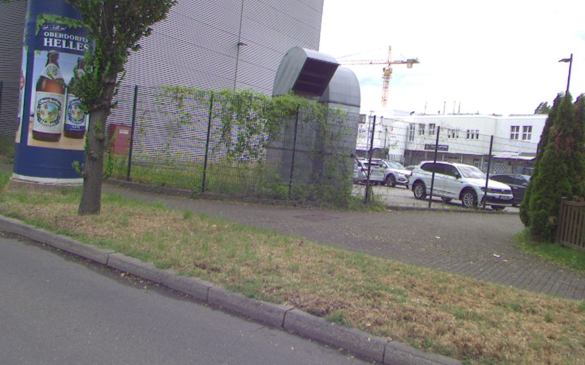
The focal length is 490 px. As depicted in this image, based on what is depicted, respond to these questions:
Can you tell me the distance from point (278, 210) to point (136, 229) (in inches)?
202

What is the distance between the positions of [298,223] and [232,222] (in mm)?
2159

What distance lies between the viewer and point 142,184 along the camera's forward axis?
1348 centimetres

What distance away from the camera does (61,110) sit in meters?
10.1

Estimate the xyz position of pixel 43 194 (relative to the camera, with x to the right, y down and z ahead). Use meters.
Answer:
(-4.89, 0.23, 10.02)

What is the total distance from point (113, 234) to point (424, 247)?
5.42m

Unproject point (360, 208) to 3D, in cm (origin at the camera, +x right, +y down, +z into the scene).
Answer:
(197, 72, 1380)

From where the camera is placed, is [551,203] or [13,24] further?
[13,24]

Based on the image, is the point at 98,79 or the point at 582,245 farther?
the point at 582,245

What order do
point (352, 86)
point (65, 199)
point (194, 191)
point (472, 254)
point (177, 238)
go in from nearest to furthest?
point (177, 238) → point (472, 254) → point (65, 199) → point (194, 191) → point (352, 86)

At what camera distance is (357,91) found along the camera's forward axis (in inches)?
595

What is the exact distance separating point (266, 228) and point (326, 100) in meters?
6.42

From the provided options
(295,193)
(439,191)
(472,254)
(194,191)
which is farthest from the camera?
(439,191)

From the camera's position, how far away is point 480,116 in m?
76.5

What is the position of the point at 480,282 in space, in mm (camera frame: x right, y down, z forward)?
(2641, 1349, 6615)

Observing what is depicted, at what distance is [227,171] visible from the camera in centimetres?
1537

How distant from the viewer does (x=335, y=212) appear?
13.0 meters

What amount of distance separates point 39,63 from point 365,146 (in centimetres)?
826

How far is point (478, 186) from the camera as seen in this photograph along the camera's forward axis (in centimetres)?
1737

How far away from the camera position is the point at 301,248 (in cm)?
736

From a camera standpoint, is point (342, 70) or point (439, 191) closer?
point (342, 70)

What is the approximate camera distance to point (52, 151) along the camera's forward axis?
33.1 ft

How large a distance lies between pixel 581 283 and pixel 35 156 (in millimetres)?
10152
